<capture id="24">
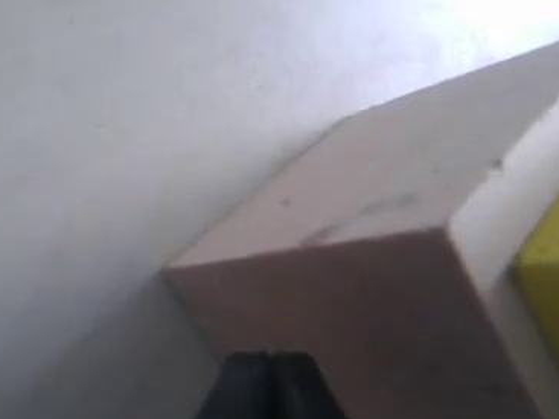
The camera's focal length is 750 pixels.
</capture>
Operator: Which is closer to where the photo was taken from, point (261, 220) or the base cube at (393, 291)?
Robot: the base cube at (393, 291)
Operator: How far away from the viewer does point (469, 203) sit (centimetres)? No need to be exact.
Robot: 11 centimeters
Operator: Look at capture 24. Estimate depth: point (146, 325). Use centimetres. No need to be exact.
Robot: 17 centimeters
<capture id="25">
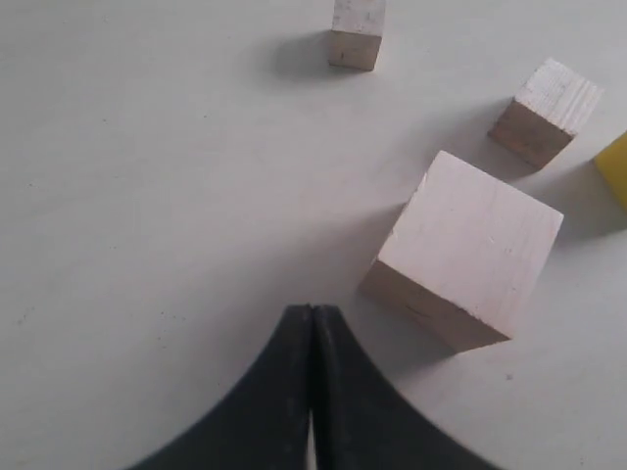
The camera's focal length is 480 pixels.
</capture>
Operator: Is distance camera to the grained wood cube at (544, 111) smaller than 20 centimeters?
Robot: no
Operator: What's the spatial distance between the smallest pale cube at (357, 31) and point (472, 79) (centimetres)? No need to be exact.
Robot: 11 centimeters
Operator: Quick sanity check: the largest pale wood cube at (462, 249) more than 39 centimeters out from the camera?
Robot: no
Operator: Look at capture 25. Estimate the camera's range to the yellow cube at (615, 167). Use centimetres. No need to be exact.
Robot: 36 centimeters
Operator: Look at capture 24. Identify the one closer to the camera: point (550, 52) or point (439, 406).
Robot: point (439, 406)
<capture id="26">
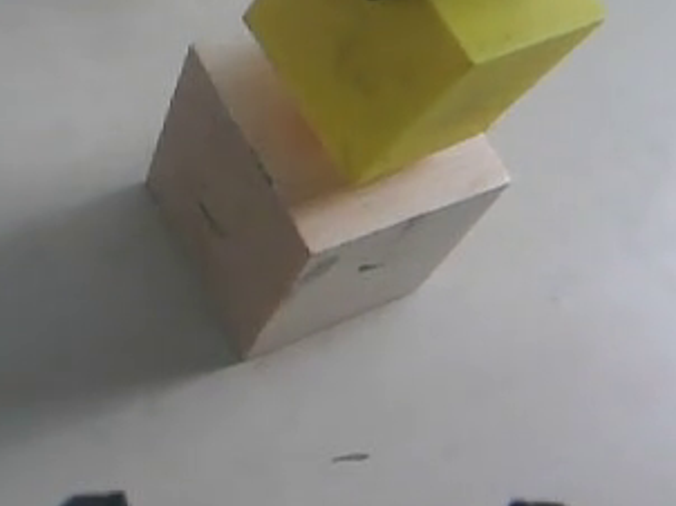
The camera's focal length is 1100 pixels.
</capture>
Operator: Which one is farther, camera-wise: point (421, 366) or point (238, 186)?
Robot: point (421, 366)
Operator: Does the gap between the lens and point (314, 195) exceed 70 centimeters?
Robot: no
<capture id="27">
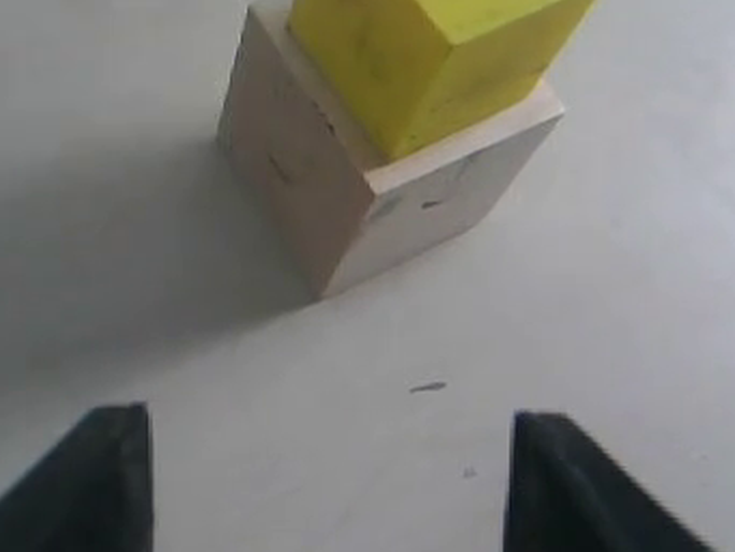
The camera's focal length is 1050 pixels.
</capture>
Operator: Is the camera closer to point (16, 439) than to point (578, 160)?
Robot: yes
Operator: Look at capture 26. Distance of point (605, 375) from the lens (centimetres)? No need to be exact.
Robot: 43 centimeters
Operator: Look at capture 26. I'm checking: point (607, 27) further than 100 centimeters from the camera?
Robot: no
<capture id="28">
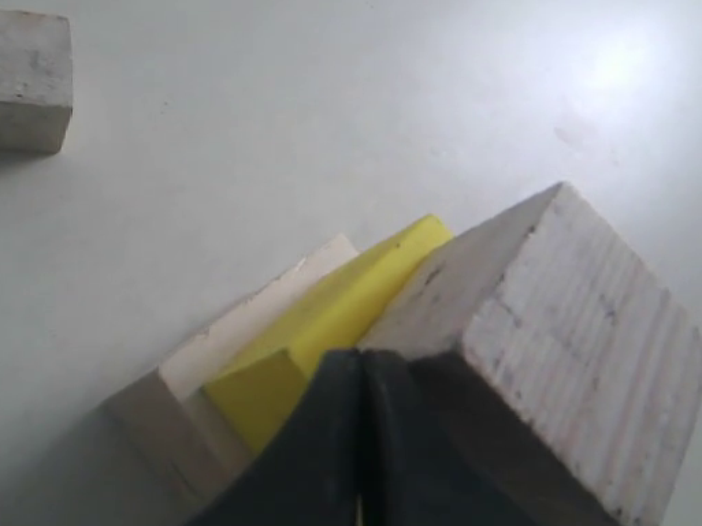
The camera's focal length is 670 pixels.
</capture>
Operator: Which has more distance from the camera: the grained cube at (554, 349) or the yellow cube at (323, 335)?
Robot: the yellow cube
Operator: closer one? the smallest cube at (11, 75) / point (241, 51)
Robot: the smallest cube at (11, 75)
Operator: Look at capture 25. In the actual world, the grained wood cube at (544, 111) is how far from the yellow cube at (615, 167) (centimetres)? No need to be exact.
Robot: 8 centimeters
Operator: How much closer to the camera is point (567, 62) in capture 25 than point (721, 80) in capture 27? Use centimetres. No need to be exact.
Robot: 7 centimeters
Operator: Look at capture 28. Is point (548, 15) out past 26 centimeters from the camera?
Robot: yes
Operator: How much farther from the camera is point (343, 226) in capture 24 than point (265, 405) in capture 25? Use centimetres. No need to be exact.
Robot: 6 centimeters
